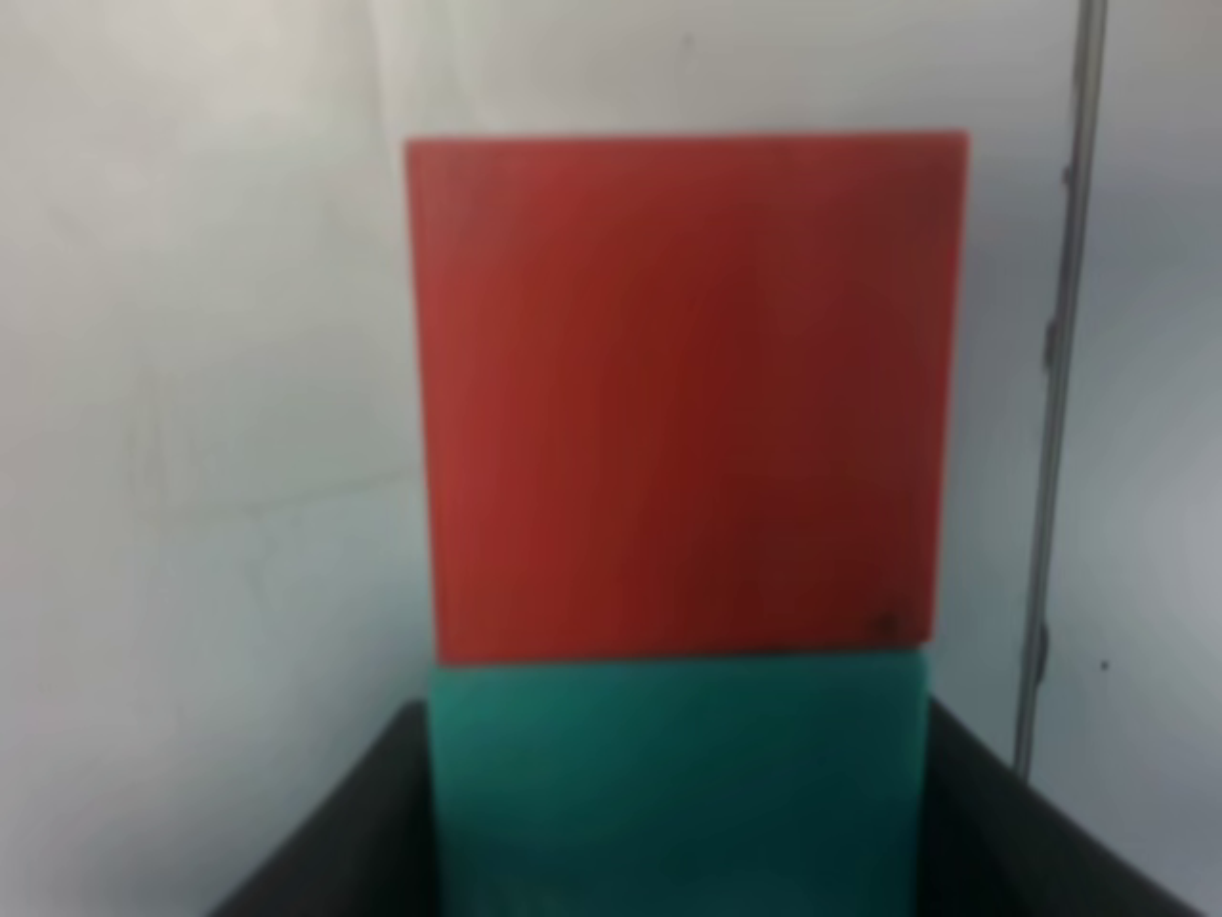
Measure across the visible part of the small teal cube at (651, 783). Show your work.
Real span ≈ 4.1 cm
Endpoints: (432, 783), (923, 783)
Apparent span = 923 - 432 = 491 px
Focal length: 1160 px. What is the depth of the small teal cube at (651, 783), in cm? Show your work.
Distance = focal length * real span / apparent span = 1160 * 4.1 / 491 = 9.7 cm
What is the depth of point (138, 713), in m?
0.126
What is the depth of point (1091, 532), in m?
0.135
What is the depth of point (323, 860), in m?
0.094
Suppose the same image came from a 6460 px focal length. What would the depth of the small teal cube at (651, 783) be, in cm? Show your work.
Distance = focal length * real span / apparent span = 6460 * 4.1 / 491 = 53.9 cm
